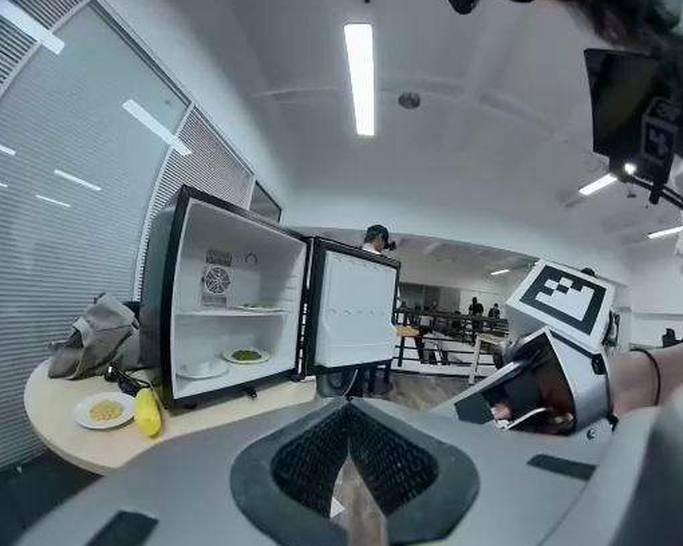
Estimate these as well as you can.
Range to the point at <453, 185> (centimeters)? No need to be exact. 284
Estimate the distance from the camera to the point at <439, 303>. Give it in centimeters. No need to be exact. 443
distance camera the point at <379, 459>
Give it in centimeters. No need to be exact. 7
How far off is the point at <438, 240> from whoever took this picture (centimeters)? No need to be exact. 293
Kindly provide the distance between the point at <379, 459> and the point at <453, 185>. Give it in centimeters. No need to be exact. 358
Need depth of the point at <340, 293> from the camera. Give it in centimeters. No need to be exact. 70
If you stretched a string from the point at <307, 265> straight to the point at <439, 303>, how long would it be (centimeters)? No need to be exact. 454
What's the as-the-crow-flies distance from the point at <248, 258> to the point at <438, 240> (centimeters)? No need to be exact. 291
